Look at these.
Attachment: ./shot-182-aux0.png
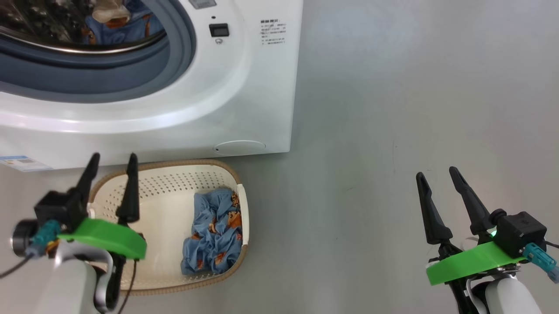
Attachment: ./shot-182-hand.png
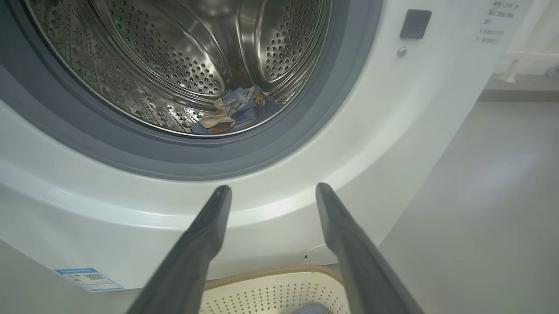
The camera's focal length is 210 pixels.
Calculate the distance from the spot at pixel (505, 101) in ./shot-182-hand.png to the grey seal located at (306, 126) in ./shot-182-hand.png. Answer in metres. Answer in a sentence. The segment joining the spot at pixel (505, 101) in ./shot-182-hand.png and the grey seal located at (306, 126) in ./shot-182-hand.png has a length of 1.409 meters.
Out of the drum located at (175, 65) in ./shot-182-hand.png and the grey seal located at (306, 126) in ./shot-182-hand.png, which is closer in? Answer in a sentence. In the comparison between the drum located at (175, 65) in ./shot-182-hand.png and the grey seal located at (306, 126) in ./shot-182-hand.png, the closer to the camera is the grey seal.
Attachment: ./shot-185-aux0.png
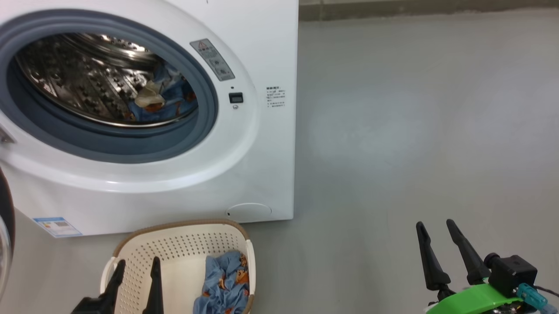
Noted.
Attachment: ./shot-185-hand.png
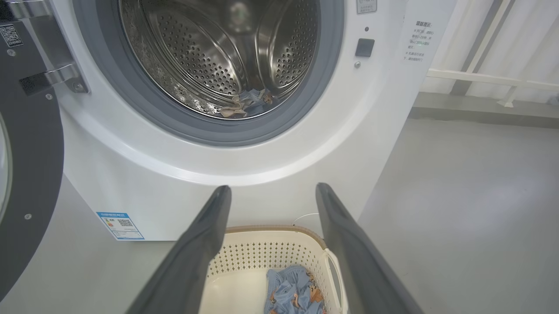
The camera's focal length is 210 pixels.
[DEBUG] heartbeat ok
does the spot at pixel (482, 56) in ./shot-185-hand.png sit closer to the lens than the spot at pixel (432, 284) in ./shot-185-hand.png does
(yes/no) No.
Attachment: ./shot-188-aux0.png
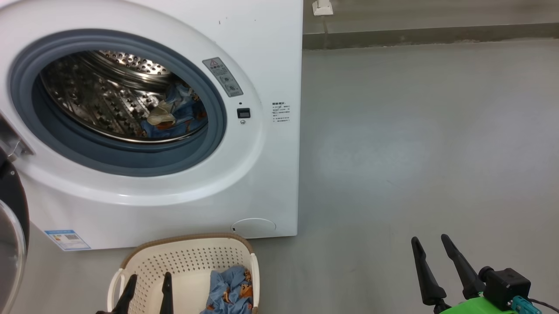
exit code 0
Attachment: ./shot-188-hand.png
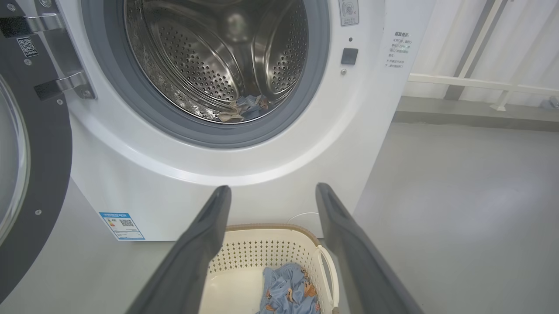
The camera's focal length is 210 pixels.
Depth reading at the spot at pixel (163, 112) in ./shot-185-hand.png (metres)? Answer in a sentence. Looking through the camera, the spot at pixel (163, 112) in ./shot-185-hand.png is about 0.318 meters away.
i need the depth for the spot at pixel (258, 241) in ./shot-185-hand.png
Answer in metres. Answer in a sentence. The camera sees the spot at pixel (258, 241) in ./shot-185-hand.png at a depth of 0.425 meters.
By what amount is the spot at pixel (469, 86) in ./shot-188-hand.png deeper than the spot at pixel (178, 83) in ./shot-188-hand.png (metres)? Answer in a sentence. The depth offset of the spot at pixel (469, 86) in ./shot-188-hand.png relative to the spot at pixel (178, 83) in ./shot-188-hand.png is 0.771 meters.
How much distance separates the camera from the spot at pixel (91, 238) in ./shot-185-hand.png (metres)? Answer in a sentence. The camera depth at the spot at pixel (91, 238) in ./shot-185-hand.png is 0.510 meters.
